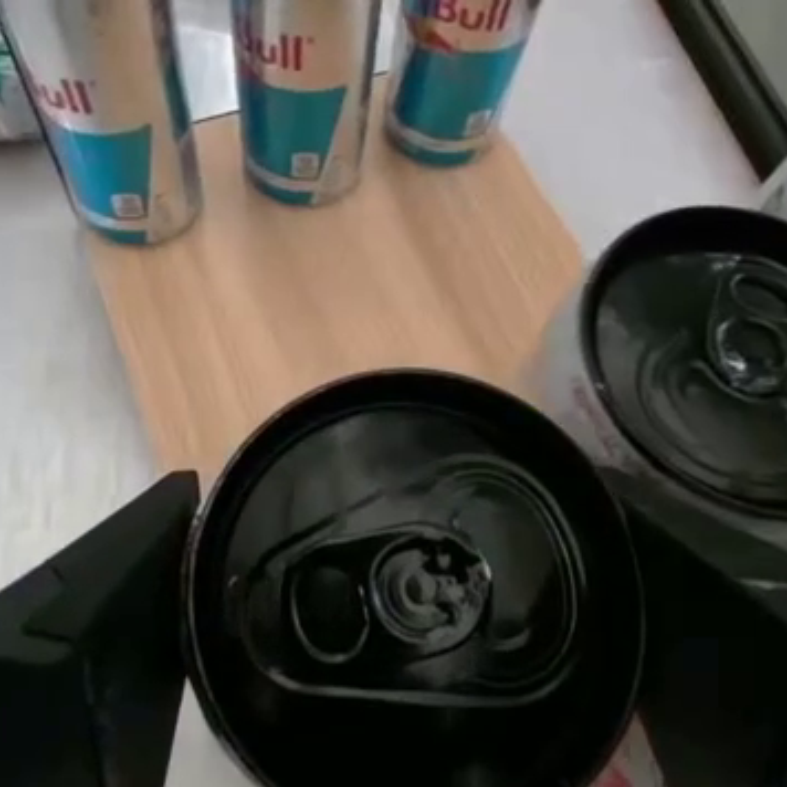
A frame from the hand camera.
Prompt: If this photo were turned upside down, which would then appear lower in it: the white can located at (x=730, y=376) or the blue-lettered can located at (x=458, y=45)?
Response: The blue-lettered can

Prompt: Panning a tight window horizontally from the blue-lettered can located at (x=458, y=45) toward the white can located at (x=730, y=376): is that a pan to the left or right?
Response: Right

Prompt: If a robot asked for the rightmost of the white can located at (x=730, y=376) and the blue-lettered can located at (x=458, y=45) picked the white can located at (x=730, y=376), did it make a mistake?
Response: No

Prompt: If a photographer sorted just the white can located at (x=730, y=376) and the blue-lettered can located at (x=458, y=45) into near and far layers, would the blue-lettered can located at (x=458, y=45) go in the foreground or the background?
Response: The background

